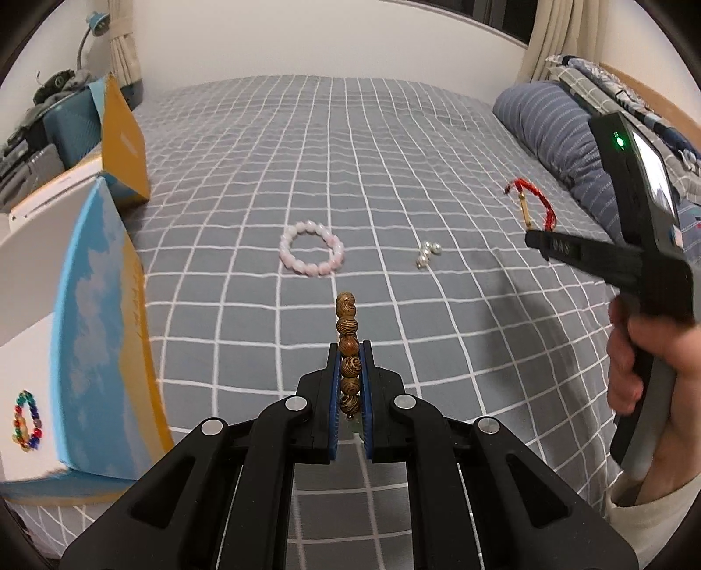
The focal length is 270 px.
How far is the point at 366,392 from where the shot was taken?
3.31 inches

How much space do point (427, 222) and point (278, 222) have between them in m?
0.18

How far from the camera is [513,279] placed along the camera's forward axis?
26.9 cm

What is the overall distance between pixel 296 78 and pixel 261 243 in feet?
2.87

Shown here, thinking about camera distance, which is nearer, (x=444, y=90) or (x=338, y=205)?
(x=338, y=205)

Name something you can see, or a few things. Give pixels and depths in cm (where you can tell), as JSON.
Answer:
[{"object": "open box", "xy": [101, 333]}, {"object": "pink bead bracelet", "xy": [312, 253]}, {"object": "wooden bead bracelet", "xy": [347, 347]}, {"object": "multicoloured bead bracelet", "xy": [27, 421]}, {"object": "grey checked bedspread", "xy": [394, 154], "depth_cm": 47.6}]

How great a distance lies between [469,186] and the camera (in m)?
0.43

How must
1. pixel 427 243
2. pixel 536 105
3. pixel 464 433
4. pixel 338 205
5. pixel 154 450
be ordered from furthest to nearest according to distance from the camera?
pixel 536 105 > pixel 338 205 > pixel 427 243 > pixel 154 450 > pixel 464 433

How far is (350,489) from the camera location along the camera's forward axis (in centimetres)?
13.9

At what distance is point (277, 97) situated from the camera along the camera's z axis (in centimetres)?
65.9

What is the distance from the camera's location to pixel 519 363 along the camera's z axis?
0.661 ft

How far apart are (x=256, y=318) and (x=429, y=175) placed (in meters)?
0.38

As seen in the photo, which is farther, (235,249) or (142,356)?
(235,249)

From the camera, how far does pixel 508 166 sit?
55.0cm

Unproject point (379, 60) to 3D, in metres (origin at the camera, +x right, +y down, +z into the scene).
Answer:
(0.118, -0.875, 0.760)

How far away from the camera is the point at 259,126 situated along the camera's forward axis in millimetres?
536

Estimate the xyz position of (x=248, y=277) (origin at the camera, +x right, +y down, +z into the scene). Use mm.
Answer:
(-92, -10, 236)

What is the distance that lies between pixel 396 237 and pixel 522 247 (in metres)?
0.19
